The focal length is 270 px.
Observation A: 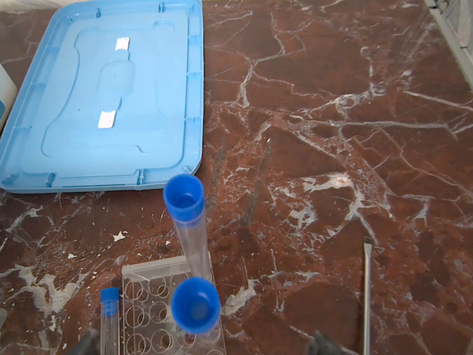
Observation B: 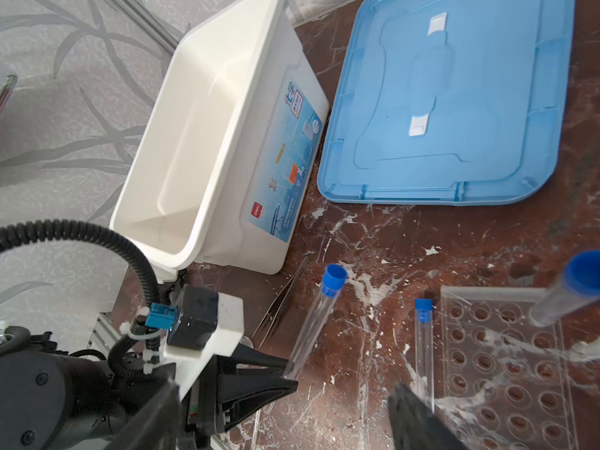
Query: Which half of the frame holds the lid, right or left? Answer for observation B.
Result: Right
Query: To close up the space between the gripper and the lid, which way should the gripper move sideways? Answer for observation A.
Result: Left
